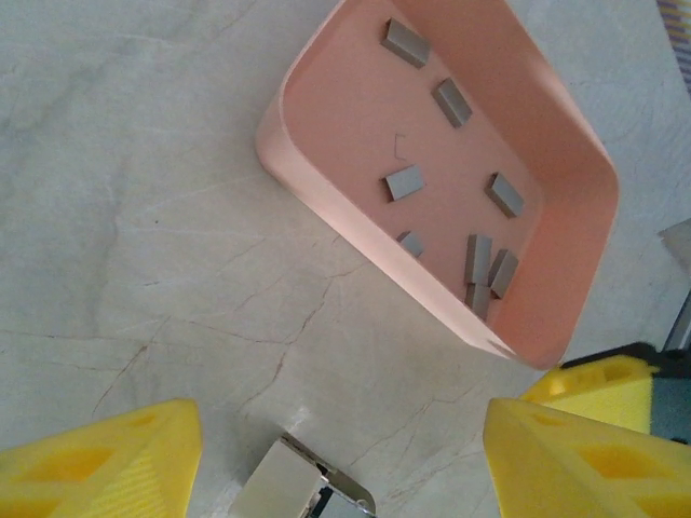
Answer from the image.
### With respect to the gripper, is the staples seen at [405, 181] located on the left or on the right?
Looks like right.

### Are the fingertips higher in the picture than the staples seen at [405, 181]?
No.

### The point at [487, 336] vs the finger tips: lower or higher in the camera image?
The point at [487, 336] is higher in the camera image.

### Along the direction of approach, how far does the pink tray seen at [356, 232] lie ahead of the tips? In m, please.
0.095 m in the pointing direction.

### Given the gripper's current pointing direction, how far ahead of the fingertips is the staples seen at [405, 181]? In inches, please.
Approx. 5.3 in.

